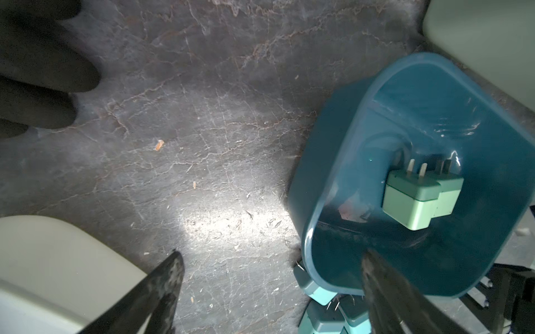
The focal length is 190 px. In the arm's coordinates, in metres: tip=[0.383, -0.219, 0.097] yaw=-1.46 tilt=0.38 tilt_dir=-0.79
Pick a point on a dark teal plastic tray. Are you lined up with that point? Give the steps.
Dark teal plastic tray: at (418, 113)
Where the gripper would land: (242, 200)
Error right in the image ≈ 0.177 m
Error up in the image ≈ 0.072 m
Image right, in the arm's axes = (cos(yaw), sin(yaw)) = (cos(-1.46), sin(-1.46)) = (0.111, -0.994)
Image up, in the arm's axes = (-sin(yaw), cos(yaw)) = (0.994, 0.111)
Move = error right * image right + error up * image up = 0.177 * (0.111, -0.994) + 0.072 * (0.994, 0.111) = (0.091, -0.168) m
Target = tip + move = (0.383, -0.219) + (0.091, -0.168) = (0.474, -0.387) m
Distance to move = sqrt(0.091^2 + (-0.168)^2) = 0.191 m
Lined up (within 0.02 m)? 0.191 >= 0.02, so no
